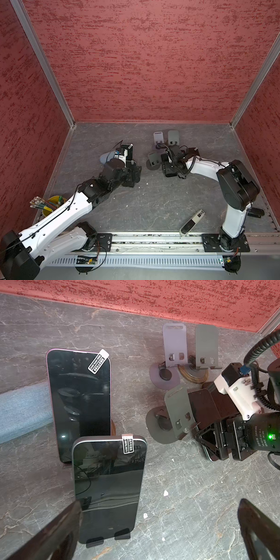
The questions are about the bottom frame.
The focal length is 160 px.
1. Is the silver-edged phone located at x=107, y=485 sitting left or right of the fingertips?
Left
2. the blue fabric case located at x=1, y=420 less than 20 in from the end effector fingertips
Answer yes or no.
Yes
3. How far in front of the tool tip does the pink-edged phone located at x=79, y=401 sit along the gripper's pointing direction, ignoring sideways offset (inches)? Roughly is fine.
~5 in
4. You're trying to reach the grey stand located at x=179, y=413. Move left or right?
Right
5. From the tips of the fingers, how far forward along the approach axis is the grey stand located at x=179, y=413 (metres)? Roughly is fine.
~0.19 m
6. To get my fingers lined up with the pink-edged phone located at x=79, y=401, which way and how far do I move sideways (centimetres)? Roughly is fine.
10 cm left
